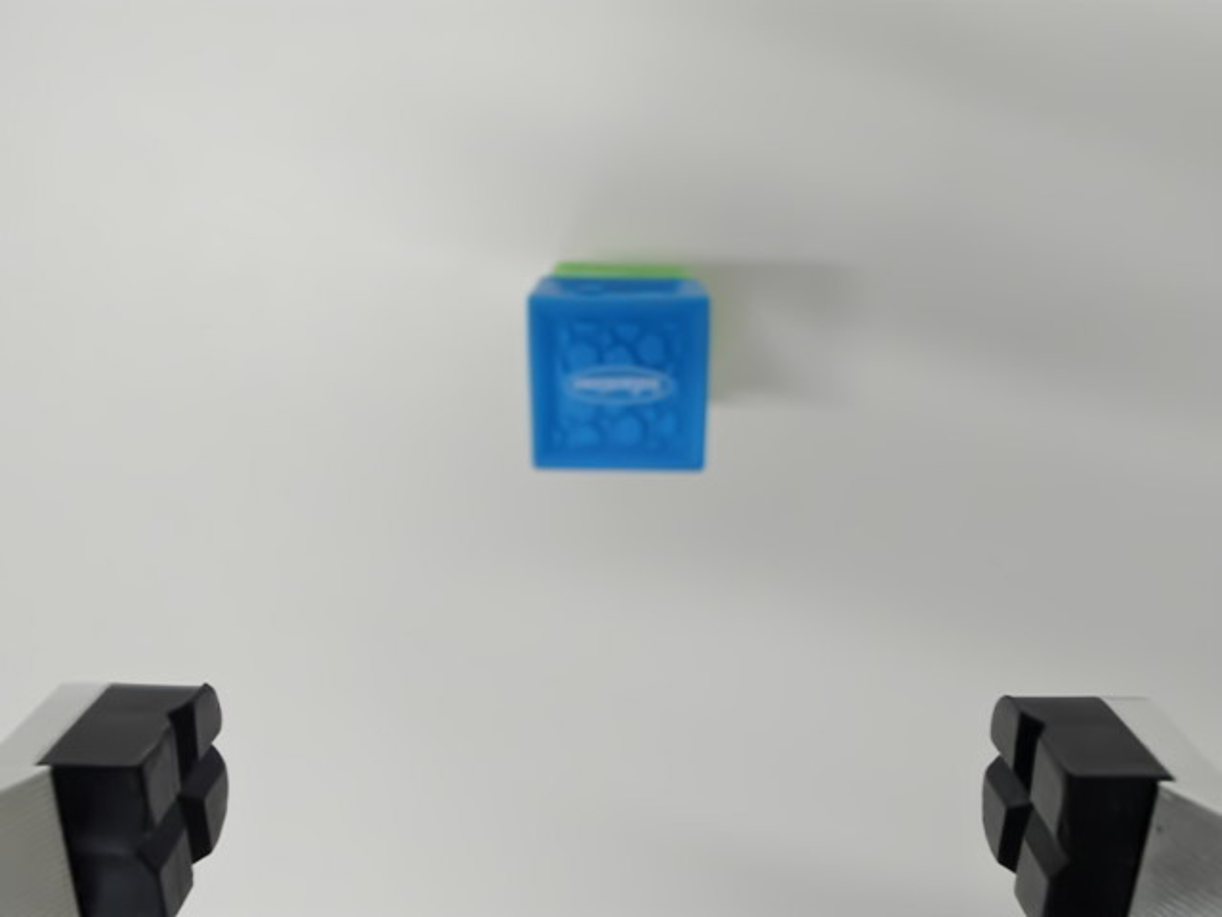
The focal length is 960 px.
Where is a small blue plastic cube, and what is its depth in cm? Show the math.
Position in the image: (617, 342)
Edge pixels: (532, 371), (708, 374)
Apparent size = √((708 - 532)² + (374 - 371)²) = 176 px
True size ≈ 5.2 cm
Depth = focal length · true size / apparent size = 960 · 5.2 / 176 = 28.4 cm
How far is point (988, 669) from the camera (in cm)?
43.1
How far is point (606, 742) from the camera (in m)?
0.442
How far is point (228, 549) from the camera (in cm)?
41.5
